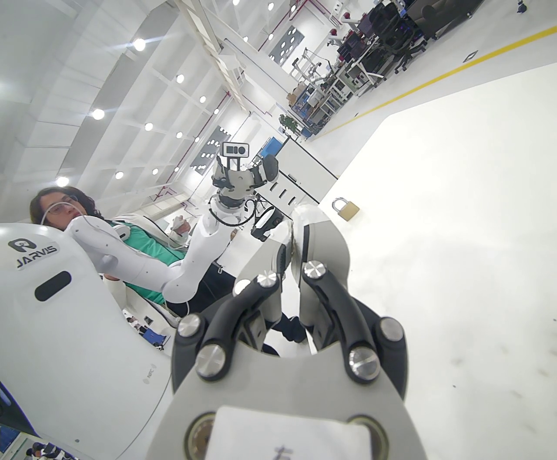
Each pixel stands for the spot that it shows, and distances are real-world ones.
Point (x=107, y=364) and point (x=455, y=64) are 3.4 m apart.
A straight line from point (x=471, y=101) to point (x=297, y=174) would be 2.1 m long.
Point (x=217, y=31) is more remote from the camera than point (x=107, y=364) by 4.2 m.
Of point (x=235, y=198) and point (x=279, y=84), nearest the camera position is point (x=235, y=198).
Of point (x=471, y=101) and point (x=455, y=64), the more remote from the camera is point (x=455, y=64).
